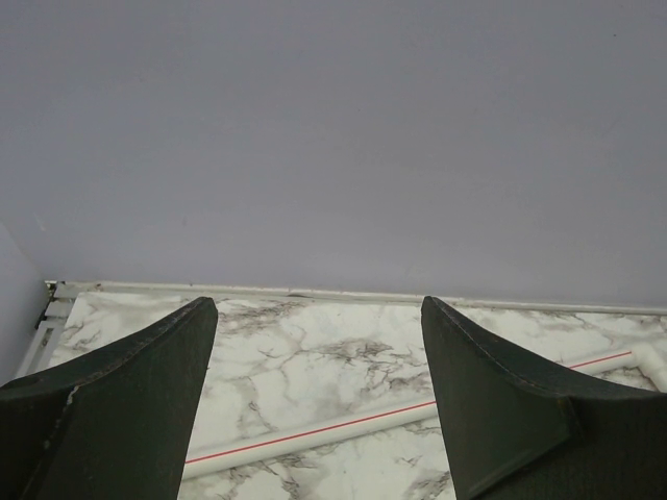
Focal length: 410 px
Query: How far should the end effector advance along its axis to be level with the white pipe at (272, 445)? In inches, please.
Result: 1.9 in forward.
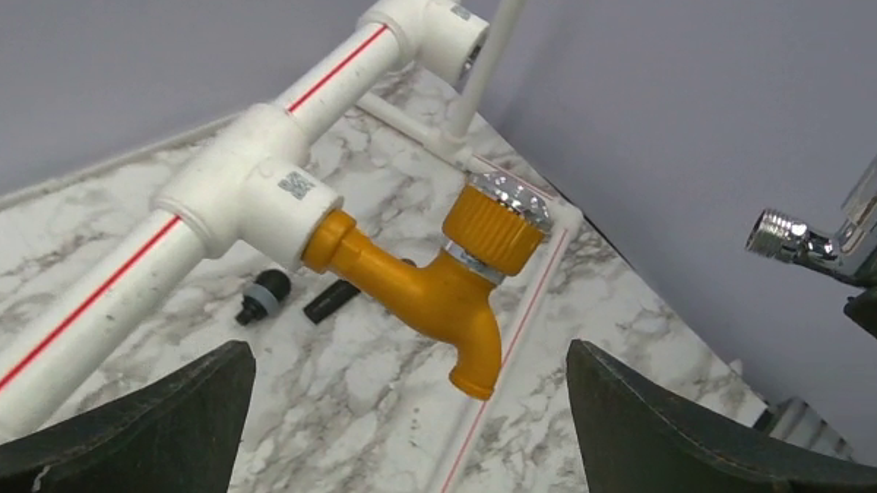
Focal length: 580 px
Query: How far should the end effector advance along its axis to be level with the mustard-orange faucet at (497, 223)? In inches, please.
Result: 2.8 in forward.
